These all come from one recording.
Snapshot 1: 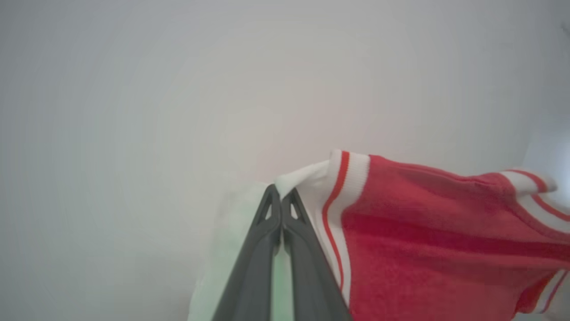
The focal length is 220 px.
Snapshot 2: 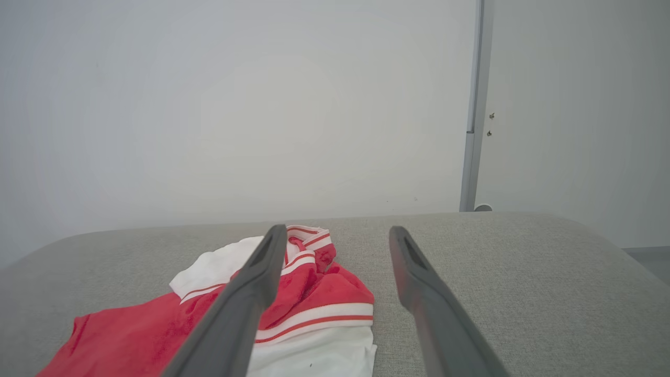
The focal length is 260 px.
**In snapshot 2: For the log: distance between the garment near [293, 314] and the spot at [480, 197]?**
The 3D distance between the garment near [293, 314] and the spot at [480, 197] comes to 21.8 in.

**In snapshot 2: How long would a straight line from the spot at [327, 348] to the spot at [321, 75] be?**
Between the spot at [327, 348] and the spot at [321, 75], the distance is 18.6 in.

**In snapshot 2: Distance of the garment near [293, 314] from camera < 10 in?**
Yes

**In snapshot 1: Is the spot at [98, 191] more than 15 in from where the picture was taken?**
No

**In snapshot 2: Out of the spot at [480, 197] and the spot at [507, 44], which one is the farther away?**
Of the pair the spot at [480, 197] and the spot at [507, 44], the one farther out is the spot at [480, 197].

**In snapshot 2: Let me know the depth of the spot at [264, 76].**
The spot at [264, 76] is at a depth of 20.6 in.

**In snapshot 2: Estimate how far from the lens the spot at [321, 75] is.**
In camera coordinates, the spot at [321, 75] has a depth of 20.3 in.

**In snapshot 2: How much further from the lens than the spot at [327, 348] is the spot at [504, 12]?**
The camera's distance to the spot at [504, 12] is greater than its distance to the spot at [327, 348] by 10.3 in.

